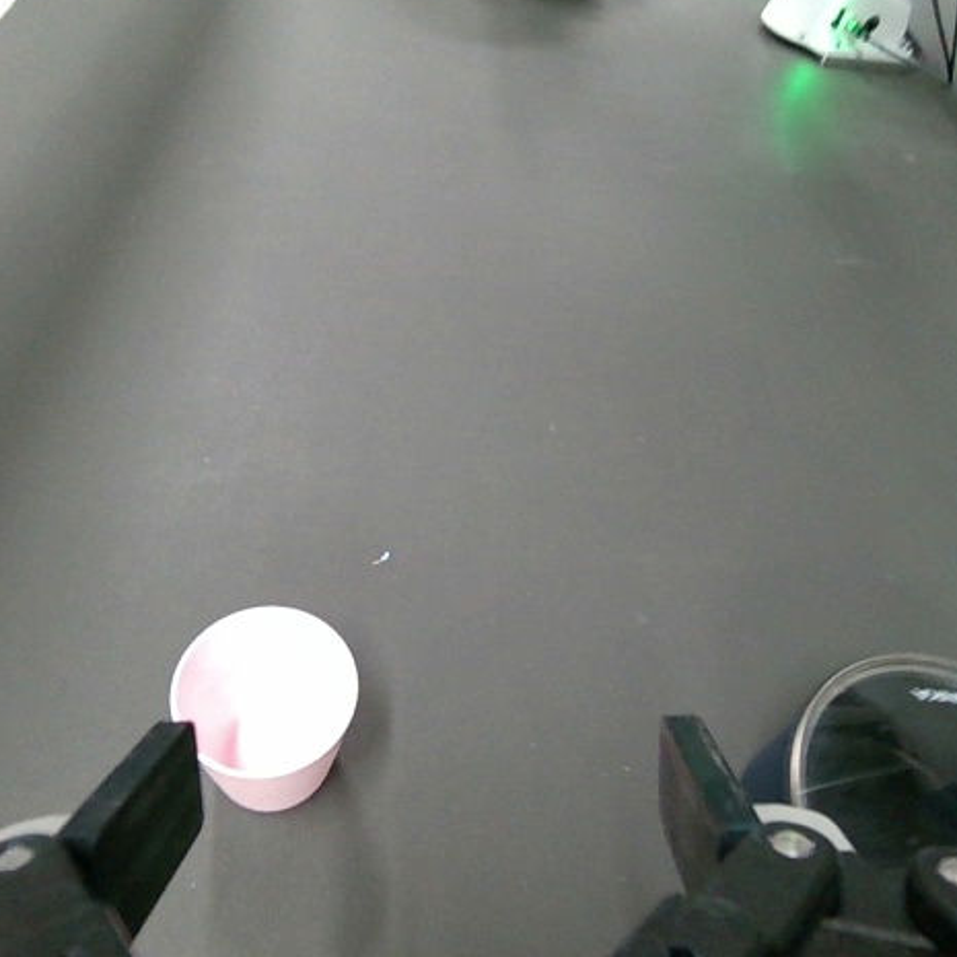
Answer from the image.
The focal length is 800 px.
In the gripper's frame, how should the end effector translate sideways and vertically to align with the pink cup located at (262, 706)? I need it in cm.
It's 10.1 centimetres left and 7.5 centimetres down in the gripper's frame.
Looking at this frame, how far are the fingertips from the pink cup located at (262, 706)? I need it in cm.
Distance is 26.0 centimetres.
